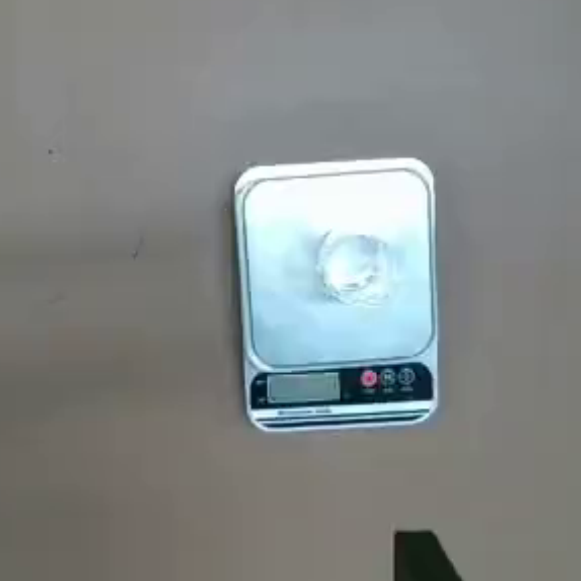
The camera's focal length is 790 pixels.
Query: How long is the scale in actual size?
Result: Approximately 0.201 m
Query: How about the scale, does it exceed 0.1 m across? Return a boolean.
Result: True
